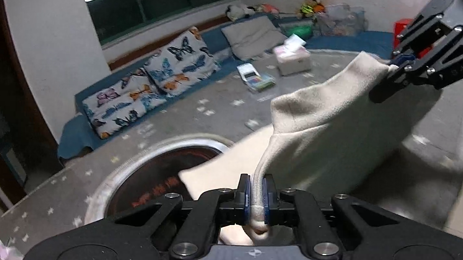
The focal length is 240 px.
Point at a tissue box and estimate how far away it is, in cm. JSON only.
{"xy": [291, 62], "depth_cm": 61.8}
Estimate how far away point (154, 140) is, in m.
0.514
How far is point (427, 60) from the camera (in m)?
0.159
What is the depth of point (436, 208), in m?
0.190
